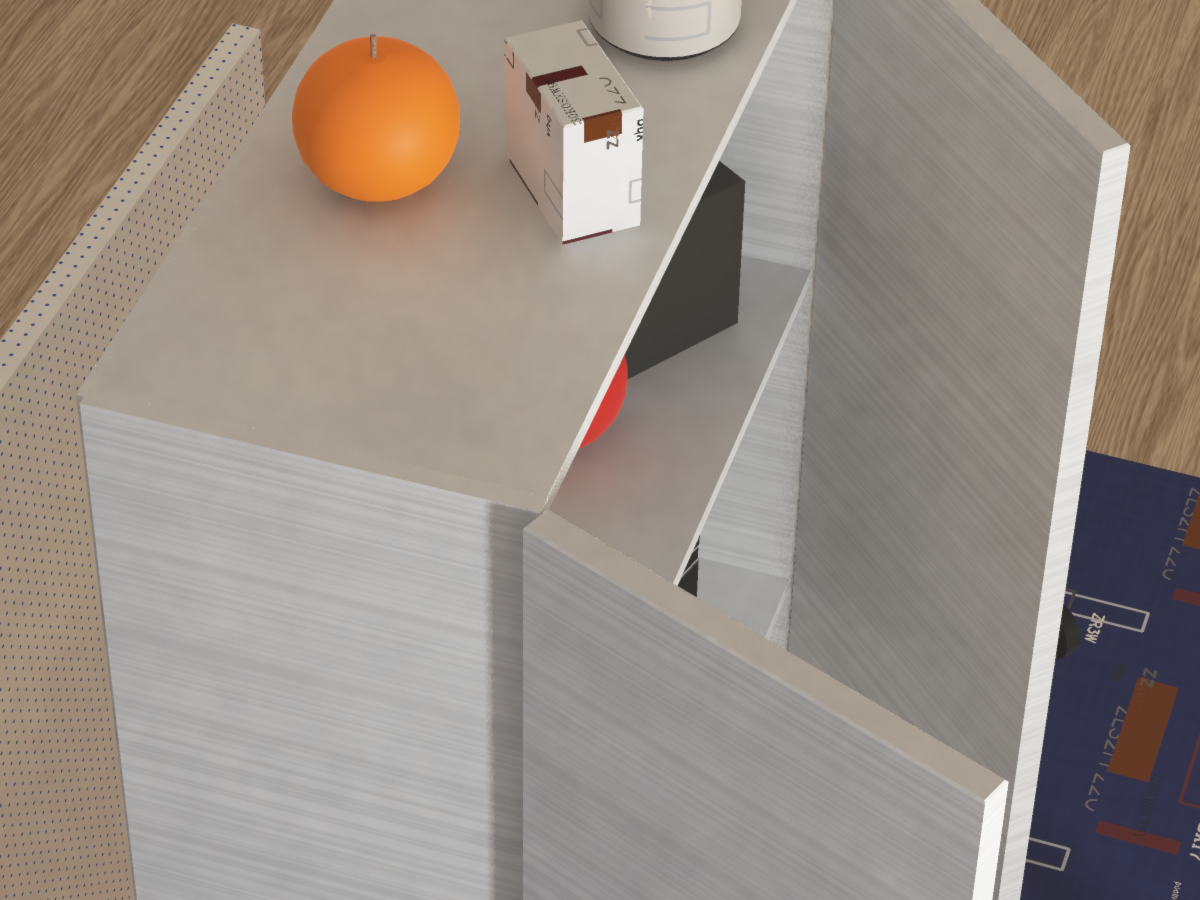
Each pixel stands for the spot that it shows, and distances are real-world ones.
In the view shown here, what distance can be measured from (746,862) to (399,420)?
0.698 ft

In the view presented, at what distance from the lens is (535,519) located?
1309 millimetres

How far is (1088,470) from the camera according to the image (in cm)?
229.5

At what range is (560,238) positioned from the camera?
1.425 m

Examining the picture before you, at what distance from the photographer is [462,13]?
1541 mm

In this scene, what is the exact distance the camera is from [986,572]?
169.6cm

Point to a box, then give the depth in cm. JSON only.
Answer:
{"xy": [573, 131], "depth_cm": 138.8}

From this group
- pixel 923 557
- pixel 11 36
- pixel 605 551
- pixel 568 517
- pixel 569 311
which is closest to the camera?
pixel 605 551

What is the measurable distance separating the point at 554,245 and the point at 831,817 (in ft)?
0.924

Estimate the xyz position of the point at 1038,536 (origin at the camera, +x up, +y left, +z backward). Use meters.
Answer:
(-0.040, -0.203, -1.636)

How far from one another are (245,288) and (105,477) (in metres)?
0.095

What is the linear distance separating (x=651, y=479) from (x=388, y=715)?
26.7 cm

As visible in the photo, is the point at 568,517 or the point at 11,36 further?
the point at 11,36

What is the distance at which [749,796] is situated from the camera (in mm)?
1302

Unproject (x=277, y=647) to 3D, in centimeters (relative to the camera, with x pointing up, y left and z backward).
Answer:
(-7.9, 12.8, -140.9)

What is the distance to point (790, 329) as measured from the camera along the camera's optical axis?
1783 millimetres

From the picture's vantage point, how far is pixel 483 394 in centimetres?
135.9

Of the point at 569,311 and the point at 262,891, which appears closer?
the point at 569,311
